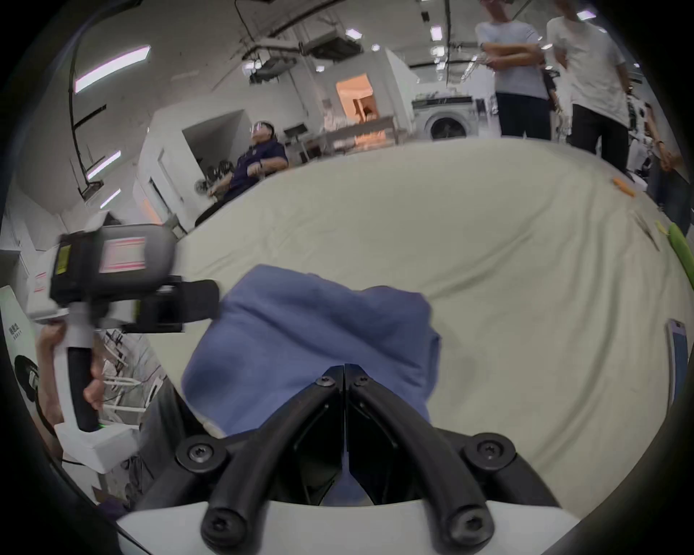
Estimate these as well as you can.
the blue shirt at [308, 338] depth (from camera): 5.7 in.
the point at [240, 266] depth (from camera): 14.4 in.
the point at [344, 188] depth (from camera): 19.8 in.
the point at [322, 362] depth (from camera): 5.5 in.
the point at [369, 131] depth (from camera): 68.5 in.
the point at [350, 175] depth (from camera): 23.3 in.
